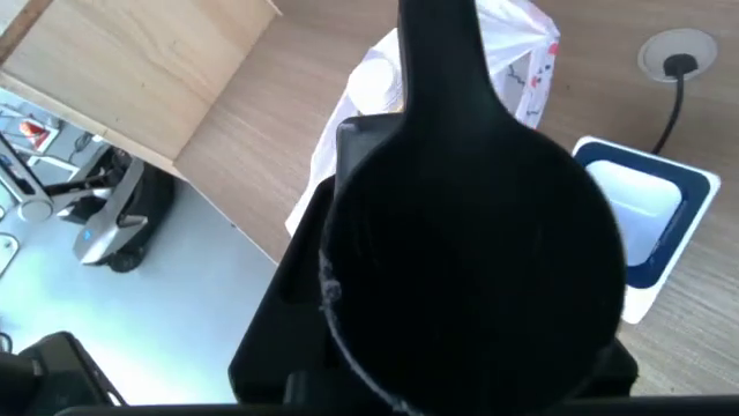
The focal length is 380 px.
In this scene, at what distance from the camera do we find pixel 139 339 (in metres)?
1.481

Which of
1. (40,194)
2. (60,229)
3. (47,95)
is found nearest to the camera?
(47,95)

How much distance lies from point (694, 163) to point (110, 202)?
182.3cm

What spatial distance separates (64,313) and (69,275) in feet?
0.649

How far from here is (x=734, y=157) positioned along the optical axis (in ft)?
1.061

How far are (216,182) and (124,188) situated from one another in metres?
1.236

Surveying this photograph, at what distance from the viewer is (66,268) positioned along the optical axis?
1.877 m

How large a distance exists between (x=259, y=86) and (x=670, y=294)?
60.6 cm

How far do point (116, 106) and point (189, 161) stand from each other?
0.423ft

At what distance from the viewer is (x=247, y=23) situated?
64.6 cm

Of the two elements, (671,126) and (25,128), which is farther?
(25,128)

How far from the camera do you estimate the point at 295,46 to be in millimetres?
632

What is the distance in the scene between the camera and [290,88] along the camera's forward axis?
0.595 metres

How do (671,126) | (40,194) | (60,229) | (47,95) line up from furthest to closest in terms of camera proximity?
(60,229)
(40,194)
(47,95)
(671,126)

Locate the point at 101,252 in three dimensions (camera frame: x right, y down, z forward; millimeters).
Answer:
(-1073, 184, 1502)

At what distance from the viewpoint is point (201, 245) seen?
1546 millimetres

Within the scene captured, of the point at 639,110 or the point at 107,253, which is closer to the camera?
the point at 639,110

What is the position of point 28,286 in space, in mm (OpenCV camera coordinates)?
(-1777, 416, 1953)

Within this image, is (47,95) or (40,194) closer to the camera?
(47,95)

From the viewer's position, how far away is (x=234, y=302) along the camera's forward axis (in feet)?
4.502

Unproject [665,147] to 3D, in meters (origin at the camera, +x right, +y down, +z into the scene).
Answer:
(0.276, -0.055, 0.347)

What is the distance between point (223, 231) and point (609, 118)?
1.432m

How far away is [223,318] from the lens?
136.3cm
